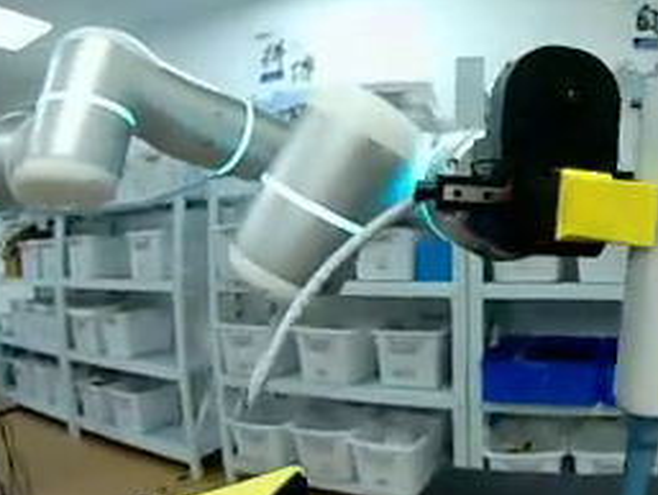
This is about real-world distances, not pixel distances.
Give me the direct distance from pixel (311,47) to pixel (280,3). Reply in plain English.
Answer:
That's roughly 0.42 m.
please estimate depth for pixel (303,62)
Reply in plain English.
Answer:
The depth is 2.87 m.
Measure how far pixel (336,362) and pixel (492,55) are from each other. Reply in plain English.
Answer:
I get 1.56 m.
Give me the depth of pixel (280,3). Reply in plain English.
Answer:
Its depth is about 3.00 m.
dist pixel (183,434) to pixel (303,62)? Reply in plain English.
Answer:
Estimated: 2.08 m.
